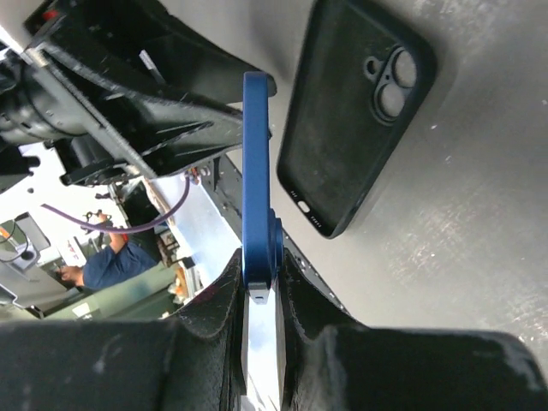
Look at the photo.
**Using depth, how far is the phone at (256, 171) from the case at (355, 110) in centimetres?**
10.5 cm

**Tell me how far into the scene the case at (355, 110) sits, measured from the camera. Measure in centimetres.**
18.7 cm

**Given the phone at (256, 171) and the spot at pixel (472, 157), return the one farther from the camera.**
the spot at pixel (472, 157)

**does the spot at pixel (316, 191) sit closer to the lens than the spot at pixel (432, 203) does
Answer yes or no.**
no

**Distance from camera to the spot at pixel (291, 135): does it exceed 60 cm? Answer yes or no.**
no

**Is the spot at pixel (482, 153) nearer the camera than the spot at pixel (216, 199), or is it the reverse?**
the spot at pixel (482, 153)

